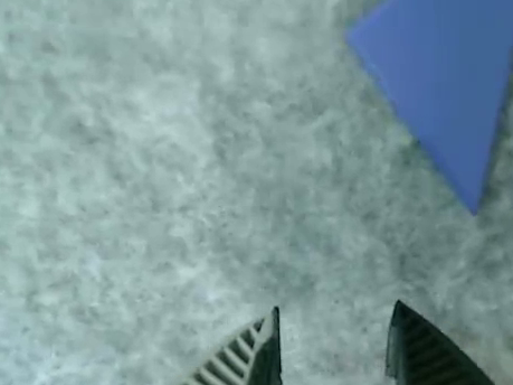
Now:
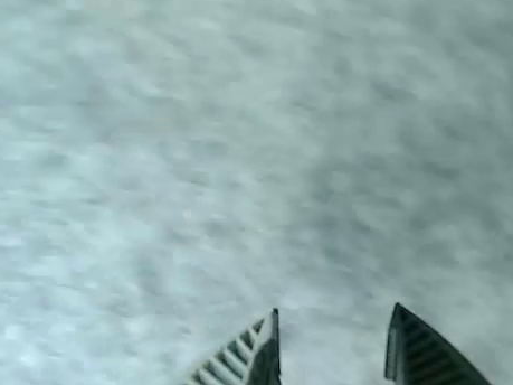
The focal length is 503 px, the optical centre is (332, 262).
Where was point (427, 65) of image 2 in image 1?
[121, 98]
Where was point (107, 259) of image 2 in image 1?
out of view
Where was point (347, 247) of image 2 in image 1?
[96, 305]
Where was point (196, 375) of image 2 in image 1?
on the gripper
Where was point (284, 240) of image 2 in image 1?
[27, 307]
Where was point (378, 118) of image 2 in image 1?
[86, 162]
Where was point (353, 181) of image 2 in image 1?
[82, 234]
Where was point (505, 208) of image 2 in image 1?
[253, 238]
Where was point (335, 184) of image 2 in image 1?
[63, 240]
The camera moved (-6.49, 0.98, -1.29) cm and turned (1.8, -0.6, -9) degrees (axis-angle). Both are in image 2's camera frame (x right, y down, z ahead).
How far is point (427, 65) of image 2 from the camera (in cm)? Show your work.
Same point in image 1: (121, 98)
Lens distortion: small
Corrected for the turn = (121, 98) rotated by (-1.8, 0.6, 9) degrees = (156, 86)
Parallax in x = 156 - 427 = -271 px
Pixels from centre = 156 - 332 = -176 px
Depth = (focal length * move right - pixels from centre * move ahead) / parallax = (503 * (-6.49) - (-176) * (-1.29)) / (-271) = (-3264.47 - 227.04) / (-271) = -3491.51 / (-271) = 12.9 cm
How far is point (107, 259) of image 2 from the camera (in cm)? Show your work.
Same point in image 1: out of view, so can't triangulate
Depth by eye ≈ 14.9 cm
